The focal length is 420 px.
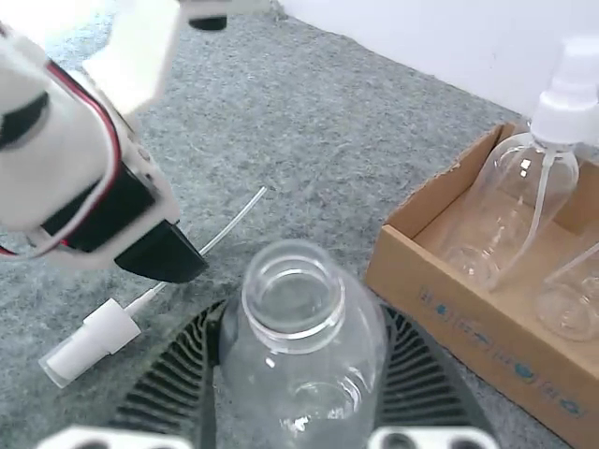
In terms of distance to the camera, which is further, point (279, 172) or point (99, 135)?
point (279, 172)

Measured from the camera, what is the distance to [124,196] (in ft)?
0.455

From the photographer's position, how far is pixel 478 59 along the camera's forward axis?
420 millimetres

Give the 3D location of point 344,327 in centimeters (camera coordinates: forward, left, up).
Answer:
(11.2, -1.0, -2.7)

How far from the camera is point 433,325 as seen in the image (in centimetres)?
23.0

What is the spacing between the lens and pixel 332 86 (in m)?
0.420

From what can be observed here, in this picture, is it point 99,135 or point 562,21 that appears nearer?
point 99,135

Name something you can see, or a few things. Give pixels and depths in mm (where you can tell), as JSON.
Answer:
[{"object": "cardboard box", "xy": [458, 304], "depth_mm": 209}, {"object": "clear bottle", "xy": [298, 322]}]

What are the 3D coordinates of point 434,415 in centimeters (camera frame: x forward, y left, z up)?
(8.5, -2.5, -3.8)

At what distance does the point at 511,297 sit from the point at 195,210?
21.2cm

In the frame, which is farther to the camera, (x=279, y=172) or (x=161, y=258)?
(x=279, y=172)

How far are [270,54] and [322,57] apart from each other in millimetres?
57

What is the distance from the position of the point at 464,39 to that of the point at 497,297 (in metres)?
0.279

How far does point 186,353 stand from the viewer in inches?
4.07

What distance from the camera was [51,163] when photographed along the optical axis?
0.397 ft

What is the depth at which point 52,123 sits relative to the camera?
11.9cm

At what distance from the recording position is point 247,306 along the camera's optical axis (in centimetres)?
11.0

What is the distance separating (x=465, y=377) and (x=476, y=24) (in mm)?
336
